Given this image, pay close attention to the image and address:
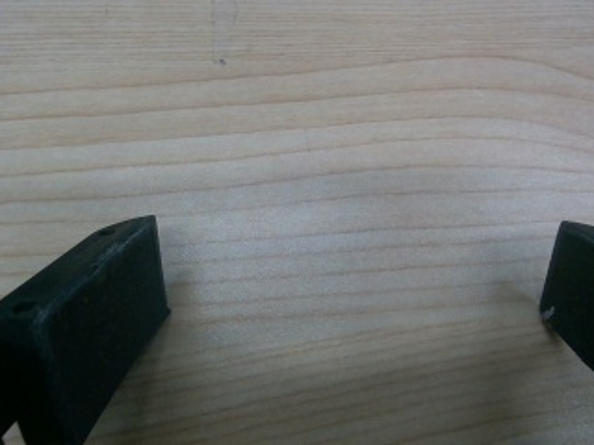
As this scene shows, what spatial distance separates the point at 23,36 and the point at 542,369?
0.201 meters

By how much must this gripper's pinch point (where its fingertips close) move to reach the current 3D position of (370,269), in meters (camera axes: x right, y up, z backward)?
(0.006, -0.006, -0.002)

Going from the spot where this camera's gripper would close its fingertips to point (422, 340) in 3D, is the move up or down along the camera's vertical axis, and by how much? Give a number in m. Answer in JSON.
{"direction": "down", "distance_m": 0.024}

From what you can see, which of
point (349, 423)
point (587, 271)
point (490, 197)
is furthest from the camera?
point (490, 197)

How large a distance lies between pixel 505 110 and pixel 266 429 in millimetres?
126

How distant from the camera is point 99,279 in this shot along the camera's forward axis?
6.9 centimetres

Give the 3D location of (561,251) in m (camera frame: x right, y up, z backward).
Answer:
(0.057, -0.006, -0.084)

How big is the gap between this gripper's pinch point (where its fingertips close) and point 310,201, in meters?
0.020

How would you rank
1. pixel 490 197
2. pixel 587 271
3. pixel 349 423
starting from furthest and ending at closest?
pixel 490 197 > pixel 349 423 > pixel 587 271

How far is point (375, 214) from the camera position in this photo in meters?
0.121

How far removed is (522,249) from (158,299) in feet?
0.333

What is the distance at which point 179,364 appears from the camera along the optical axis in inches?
4.16

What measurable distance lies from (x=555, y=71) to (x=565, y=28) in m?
0.023

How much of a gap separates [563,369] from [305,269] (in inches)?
2.93

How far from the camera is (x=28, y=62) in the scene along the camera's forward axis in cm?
14.4

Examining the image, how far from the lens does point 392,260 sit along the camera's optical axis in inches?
4.55

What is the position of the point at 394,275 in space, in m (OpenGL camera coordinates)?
(0.028, -0.015, -0.114)

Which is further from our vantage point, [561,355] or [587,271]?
[561,355]

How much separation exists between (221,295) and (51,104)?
0.089 metres

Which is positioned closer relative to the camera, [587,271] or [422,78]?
[587,271]

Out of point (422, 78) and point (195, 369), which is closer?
point (195, 369)

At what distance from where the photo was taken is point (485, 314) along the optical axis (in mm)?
110

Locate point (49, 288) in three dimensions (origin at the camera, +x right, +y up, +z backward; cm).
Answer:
(-3.8, -1.0, -6.3)

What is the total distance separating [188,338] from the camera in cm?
10.8

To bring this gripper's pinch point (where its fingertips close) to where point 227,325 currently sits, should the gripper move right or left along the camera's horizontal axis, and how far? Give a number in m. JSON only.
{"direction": "left", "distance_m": 0.034}

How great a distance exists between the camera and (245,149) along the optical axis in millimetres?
131

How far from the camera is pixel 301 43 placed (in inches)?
5.81
